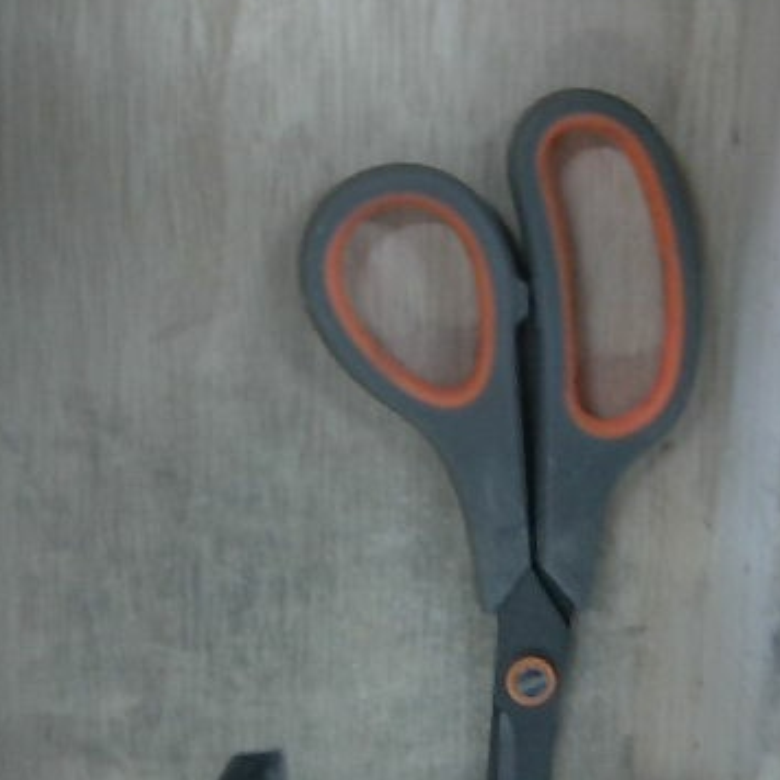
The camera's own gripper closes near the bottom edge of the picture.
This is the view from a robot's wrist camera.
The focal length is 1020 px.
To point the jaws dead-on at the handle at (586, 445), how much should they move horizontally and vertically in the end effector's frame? Aligning the claw with the handle at (586, 445) in the gripper's frame takes 0.1 inches right and 1.7 inches up.
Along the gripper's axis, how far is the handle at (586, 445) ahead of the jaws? In the gripper's forward direction, the gap from the tips to the handle at (586, 445) measures 2.0 inches.
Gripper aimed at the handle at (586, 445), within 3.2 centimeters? No
